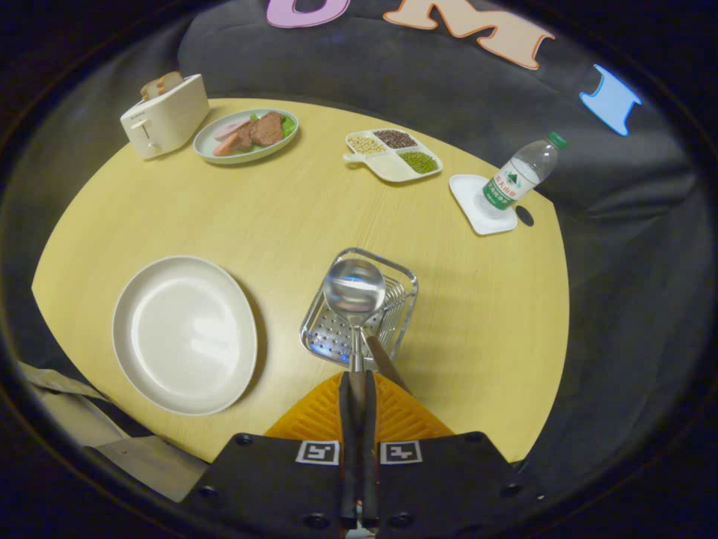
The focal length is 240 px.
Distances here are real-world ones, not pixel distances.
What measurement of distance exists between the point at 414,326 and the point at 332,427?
22.3cm

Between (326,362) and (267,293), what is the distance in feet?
0.377

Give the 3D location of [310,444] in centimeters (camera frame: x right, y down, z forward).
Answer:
(-1.7, 6.8, 6.2)

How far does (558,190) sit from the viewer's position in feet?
1.472

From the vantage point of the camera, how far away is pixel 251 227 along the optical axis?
0.306 m

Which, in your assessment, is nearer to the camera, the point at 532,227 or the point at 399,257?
the point at 399,257

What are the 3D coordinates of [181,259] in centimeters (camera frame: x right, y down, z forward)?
(-21.7, -1.7, 24.3)

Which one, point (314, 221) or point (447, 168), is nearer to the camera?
point (314, 221)

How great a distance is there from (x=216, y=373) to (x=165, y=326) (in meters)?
0.096

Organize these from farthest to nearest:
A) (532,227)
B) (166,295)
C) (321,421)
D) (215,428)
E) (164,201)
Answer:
(532,227) → (164,201) → (166,295) → (215,428) → (321,421)

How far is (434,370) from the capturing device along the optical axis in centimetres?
26.8

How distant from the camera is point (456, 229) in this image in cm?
35.9

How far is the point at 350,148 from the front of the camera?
39.9 centimetres

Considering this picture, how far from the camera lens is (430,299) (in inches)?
12.01

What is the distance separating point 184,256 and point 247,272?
0.283 feet

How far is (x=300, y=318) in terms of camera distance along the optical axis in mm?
270

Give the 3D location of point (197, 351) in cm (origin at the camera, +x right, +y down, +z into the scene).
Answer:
(-18.9, 10.7, 22.5)

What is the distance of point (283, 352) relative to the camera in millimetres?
252

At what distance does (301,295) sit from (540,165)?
1.243ft

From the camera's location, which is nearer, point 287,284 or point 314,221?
point 287,284

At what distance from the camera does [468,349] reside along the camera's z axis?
285 mm

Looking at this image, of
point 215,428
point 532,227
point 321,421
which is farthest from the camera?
point 532,227

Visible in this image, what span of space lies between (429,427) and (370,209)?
0.320 m
